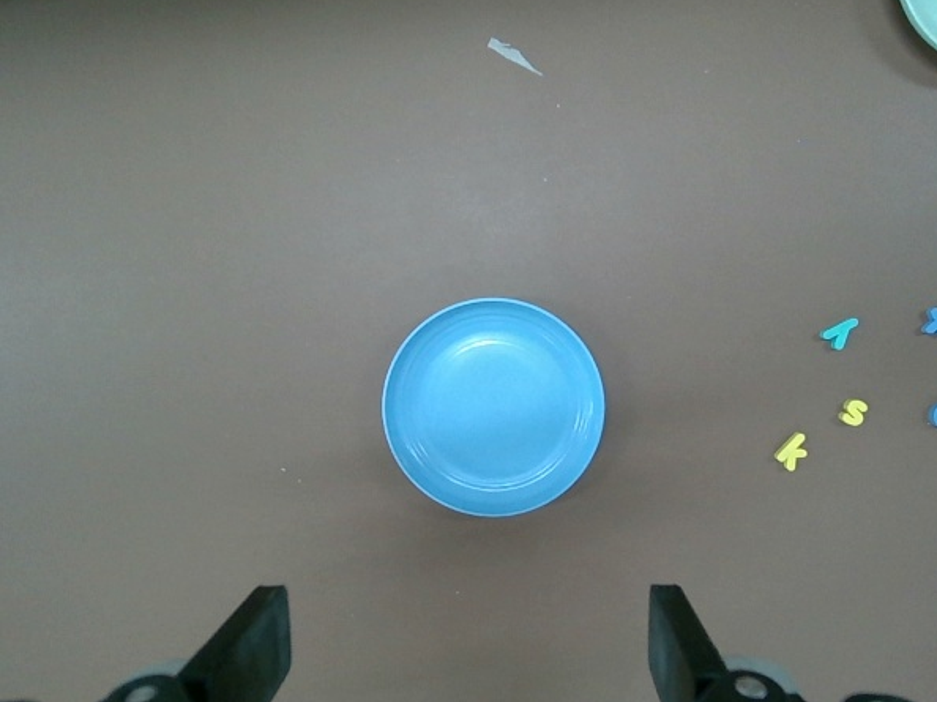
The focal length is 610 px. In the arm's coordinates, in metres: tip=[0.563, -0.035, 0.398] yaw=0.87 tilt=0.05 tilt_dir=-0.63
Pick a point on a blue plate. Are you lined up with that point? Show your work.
Blue plate: at (492, 396)
Spot straight below the gripper: (497, 378)
Error right in the image: about -0.005 m
Error up in the image: about -0.016 m
Image right, in the arm's axes = (cos(yaw), sin(yaw)) = (cos(0.87), sin(0.87)) = (0.645, 0.764)
Image up, in the arm's axes = (-sin(yaw), cos(yaw)) = (-0.764, 0.645)
Move = error right * image right + error up * image up = -0.005 * (0.645, 0.764) + (-0.016) * (-0.764, 0.645) = (0.009, -0.014) m
Goal = tip + move = (0.563, -0.035) + (0.009, -0.014) = (0.572, -0.049) m
Length of the move = sqrt(0.009^2 + (-0.014)^2) = 0.017 m
Lined up (within 0.02 m)? 0.017 < 0.02, so yes
